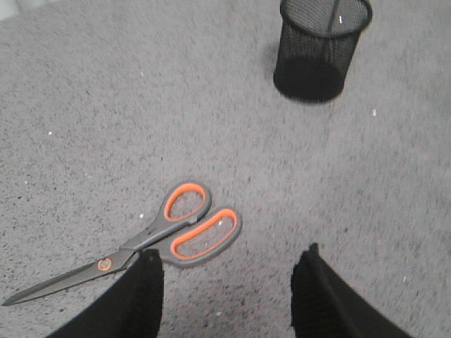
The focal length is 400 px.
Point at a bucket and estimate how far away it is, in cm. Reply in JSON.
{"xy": [319, 38], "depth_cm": 37.0}
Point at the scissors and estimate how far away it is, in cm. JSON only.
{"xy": [161, 234], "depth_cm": 34.2}
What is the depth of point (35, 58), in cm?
47.3
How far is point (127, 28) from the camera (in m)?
0.510
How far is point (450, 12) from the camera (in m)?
0.549
